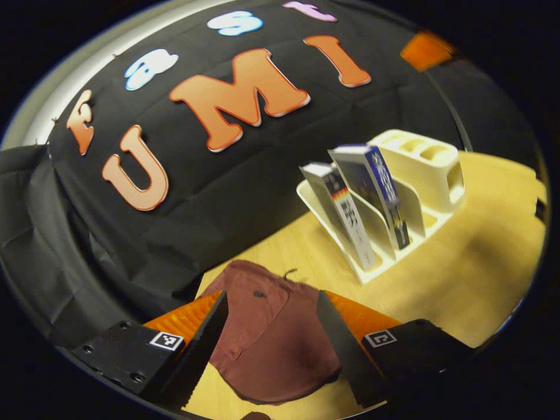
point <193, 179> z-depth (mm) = 563
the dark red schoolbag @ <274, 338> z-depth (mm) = 258
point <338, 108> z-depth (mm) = 528
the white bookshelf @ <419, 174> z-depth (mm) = 322
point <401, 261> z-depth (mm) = 303
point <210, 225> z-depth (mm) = 648
